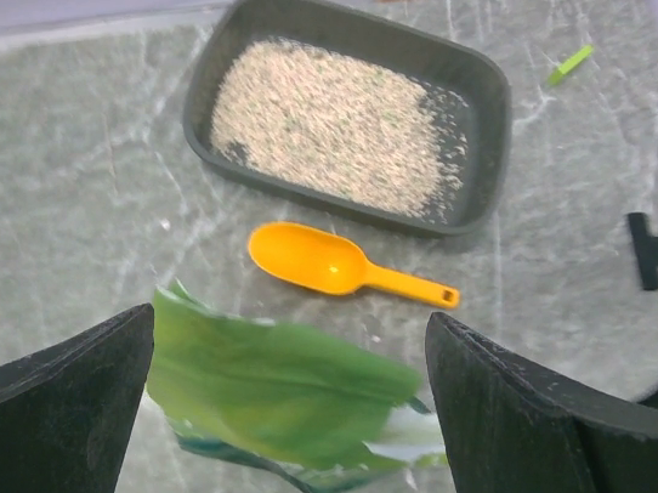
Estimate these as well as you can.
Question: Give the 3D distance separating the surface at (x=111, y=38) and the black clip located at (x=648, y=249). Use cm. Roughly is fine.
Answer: around 72 centimeters

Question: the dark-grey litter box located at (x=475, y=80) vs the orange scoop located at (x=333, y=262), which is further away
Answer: the dark-grey litter box

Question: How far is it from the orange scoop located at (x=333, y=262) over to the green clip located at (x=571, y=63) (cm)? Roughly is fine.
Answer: around 46 centimeters

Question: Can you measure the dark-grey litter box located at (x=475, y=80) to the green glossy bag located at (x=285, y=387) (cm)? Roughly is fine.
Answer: around 52 centimeters

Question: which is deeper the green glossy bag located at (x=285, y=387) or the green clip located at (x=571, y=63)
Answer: the green clip

